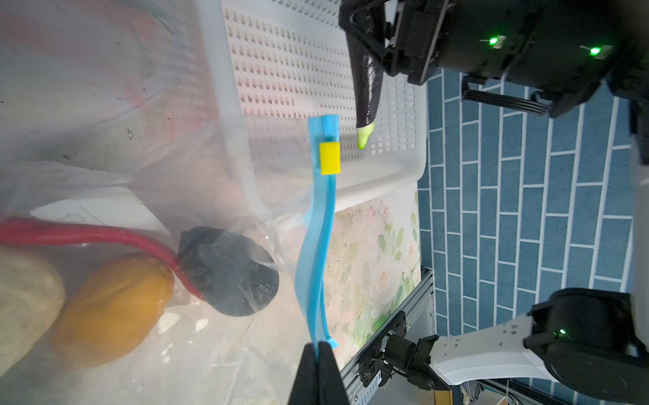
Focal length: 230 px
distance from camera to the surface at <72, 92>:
18 cm
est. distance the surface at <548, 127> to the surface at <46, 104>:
77 cm
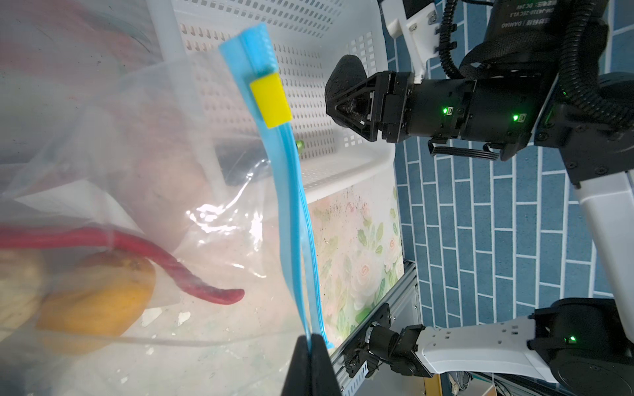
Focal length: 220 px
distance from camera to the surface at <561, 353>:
26 cm
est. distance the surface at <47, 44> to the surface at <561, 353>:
61 cm
